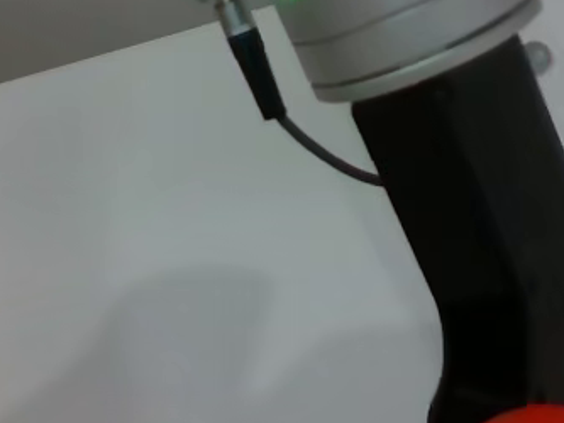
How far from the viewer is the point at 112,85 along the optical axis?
2.372 feet

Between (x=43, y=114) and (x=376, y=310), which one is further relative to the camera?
(x=43, y=114)

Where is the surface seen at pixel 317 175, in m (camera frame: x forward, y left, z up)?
(0.606, -0.021, 0.022)

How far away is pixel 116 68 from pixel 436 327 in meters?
0.348

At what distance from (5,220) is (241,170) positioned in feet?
0.472

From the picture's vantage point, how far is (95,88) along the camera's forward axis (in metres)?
0.725

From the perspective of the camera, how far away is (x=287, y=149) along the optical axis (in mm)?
630

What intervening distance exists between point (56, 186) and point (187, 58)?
0.149 meters

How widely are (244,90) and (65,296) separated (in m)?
0.200

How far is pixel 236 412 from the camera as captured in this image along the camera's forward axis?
48.4cm

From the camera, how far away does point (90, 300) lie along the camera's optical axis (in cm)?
56.0

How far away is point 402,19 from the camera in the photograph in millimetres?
261

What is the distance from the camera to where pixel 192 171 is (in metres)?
0.631

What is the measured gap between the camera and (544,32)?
680 millimetres

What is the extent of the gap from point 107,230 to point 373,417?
0.212 m

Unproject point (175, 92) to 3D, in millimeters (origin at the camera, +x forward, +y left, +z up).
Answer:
(703, 73, 82)

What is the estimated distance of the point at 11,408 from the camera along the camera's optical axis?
0.513 m

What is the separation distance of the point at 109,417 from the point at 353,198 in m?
0.182

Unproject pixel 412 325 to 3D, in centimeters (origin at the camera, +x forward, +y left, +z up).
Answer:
(50.4, -6.4, -5.6)
